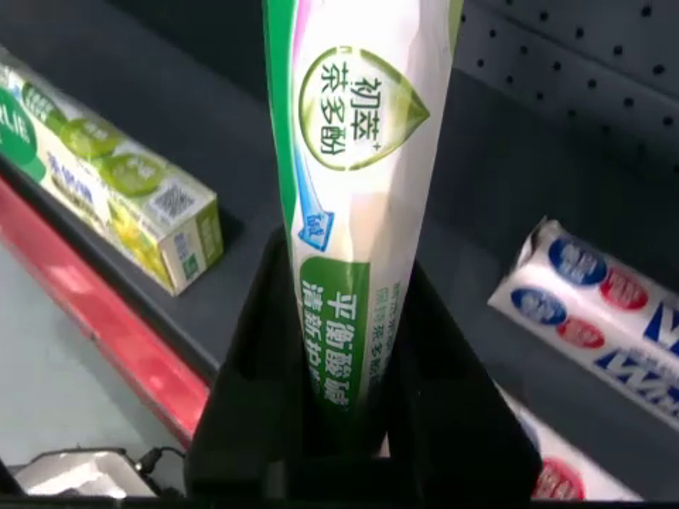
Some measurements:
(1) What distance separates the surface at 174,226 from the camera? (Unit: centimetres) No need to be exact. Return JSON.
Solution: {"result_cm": 21}
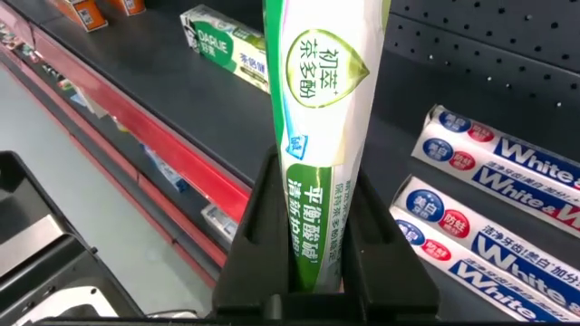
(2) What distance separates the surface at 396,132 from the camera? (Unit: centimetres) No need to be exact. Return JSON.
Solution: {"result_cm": 33}
